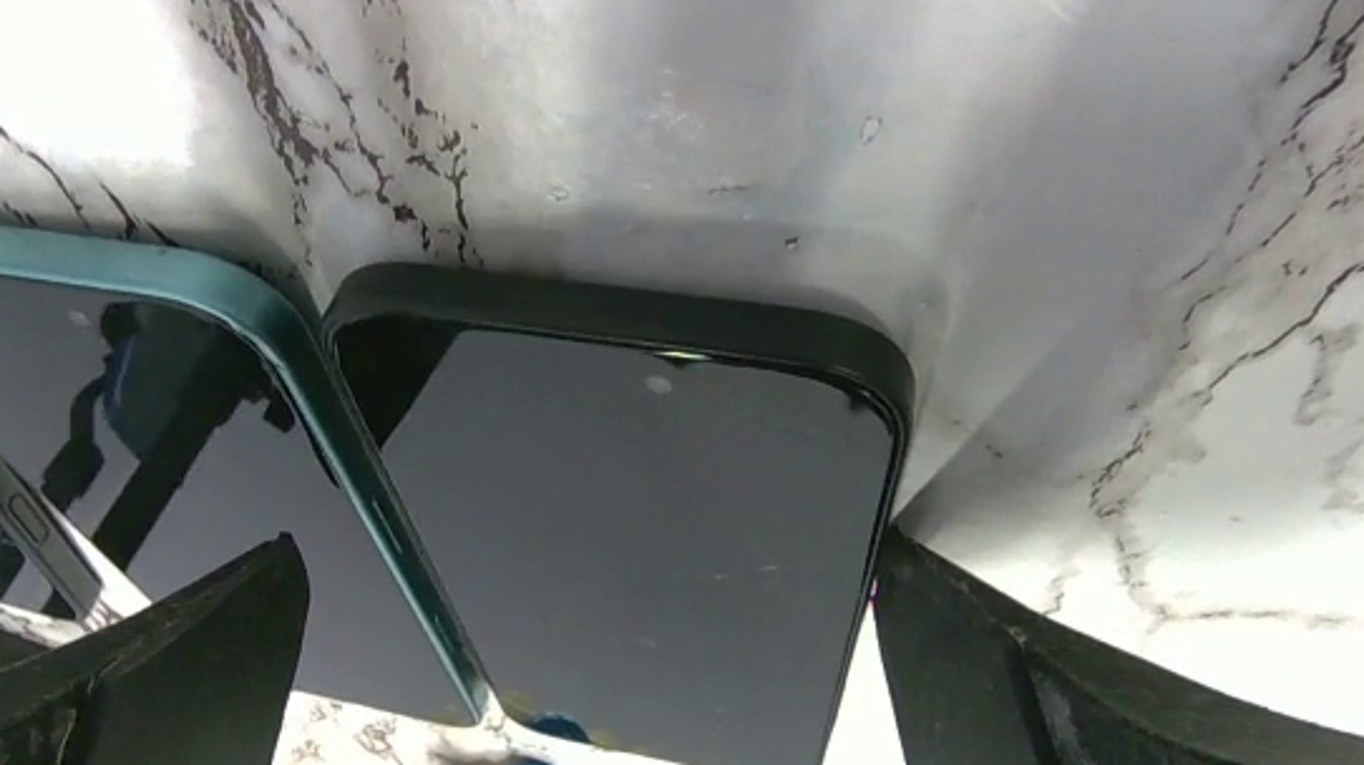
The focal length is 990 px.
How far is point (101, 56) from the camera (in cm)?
10.4
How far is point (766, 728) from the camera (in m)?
0.19
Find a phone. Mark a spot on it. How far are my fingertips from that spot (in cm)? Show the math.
Where the fingertips would meet: pixel (590, 566), depth ≈ 14.9 cm
Phone: pixel (642, 479), depth ≈ 13.0 cm
Ahead = object depth − fingertip depth = 13.0 − 14.9 = -1.9 cm
Right of the fingertips ≈ 0.8 cm
Down from the fingertips ≈ -1.4 cm
Straight-line distance = √(ahead² + right² + down²) = √((-1.9)² + 0.8² + (-1.4)²) = 2.5 cm
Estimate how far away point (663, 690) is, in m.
0.19
